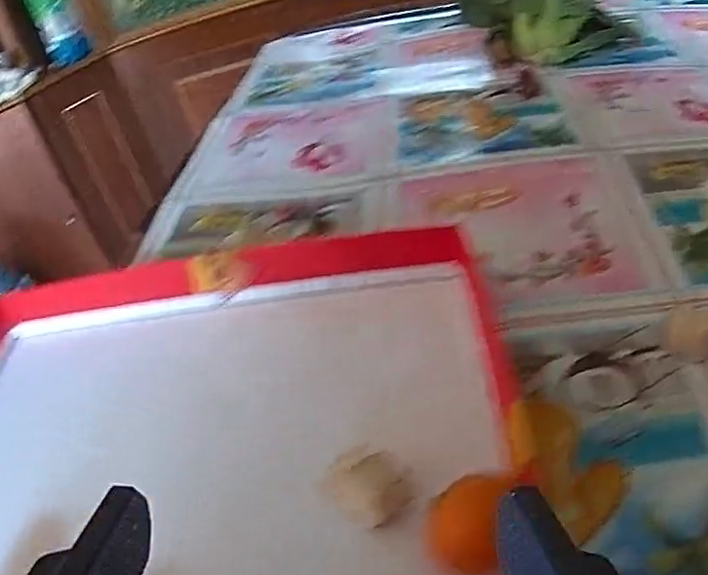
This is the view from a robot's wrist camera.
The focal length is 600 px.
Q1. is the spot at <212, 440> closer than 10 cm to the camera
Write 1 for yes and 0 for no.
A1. 0

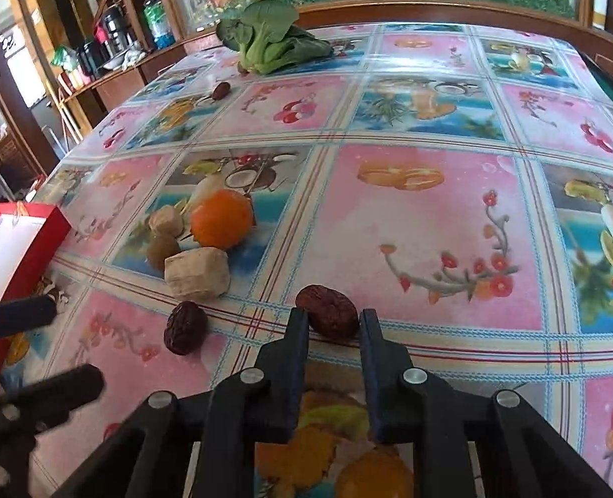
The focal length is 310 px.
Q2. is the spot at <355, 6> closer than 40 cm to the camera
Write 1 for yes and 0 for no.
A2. 0

